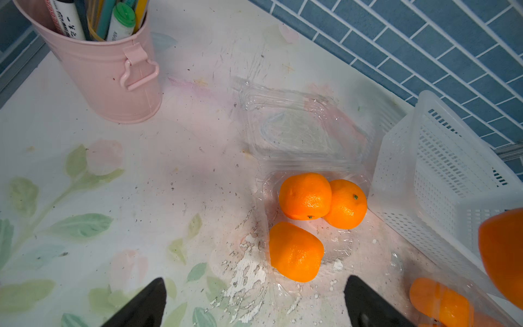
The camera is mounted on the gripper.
Operator: How distant is the open container @ x=297, y=132 from the gripper fingertips in metres? Format: JSON
Robot: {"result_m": 0.297}
